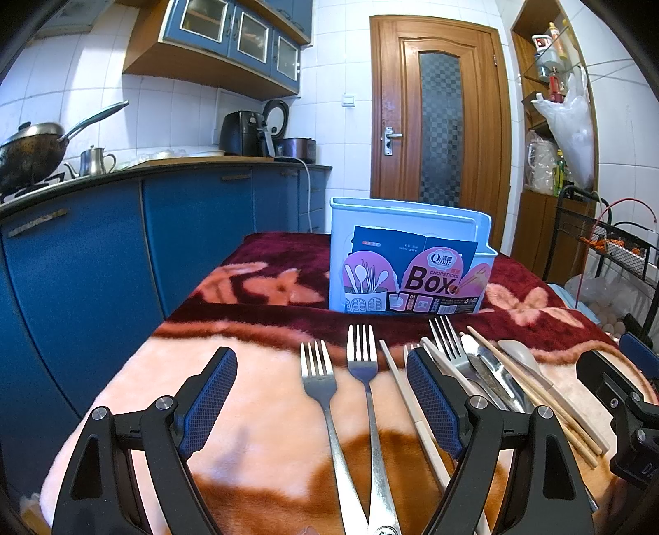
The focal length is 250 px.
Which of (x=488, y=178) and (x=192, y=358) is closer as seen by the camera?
(x=192, y=358)

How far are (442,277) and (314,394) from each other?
0.531ft

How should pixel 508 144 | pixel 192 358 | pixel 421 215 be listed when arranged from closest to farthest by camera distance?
pixel 192 358
pixel 421 215
pixel 508 144

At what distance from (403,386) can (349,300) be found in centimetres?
11.4

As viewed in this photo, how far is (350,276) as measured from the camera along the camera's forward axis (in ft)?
0.803

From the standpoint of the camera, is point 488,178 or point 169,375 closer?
point 169,375

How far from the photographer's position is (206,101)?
102.9 cm

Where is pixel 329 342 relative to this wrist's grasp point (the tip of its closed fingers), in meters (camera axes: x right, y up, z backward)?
(0.005, -0.017, -0.081)

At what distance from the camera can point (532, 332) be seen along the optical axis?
0.698 feet

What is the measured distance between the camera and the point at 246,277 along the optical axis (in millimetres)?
338

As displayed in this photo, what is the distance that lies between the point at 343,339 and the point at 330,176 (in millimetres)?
1512

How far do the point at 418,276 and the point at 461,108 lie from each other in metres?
1.493

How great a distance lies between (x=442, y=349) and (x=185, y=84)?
4.925 feet

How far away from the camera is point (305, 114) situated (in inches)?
55.87

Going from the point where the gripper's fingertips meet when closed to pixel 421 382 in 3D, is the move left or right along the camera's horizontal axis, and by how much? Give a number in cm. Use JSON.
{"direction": "right", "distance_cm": 4.0}

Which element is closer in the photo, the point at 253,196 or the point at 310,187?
the point at 253,196

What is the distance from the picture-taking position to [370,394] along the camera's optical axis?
0.160 m

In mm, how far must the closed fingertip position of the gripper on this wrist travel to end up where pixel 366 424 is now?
61

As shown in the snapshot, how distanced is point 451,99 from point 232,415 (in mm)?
1687

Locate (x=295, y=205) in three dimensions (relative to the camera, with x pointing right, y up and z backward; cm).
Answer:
(-14.2, 37.8, -123.0)

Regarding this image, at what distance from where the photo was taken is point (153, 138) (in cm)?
83.3

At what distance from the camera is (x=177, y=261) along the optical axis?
62.6cm

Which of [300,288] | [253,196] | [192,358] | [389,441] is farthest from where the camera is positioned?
[253,196]

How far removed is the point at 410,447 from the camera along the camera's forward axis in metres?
0.120

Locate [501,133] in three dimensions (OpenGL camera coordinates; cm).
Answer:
(103.8, 86.9, -103.1)

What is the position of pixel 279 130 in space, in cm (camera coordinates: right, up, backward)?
(-28.9, 98.6, -143.0)

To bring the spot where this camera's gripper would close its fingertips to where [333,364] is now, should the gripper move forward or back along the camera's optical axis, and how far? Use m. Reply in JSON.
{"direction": "forward", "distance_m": 0.061}
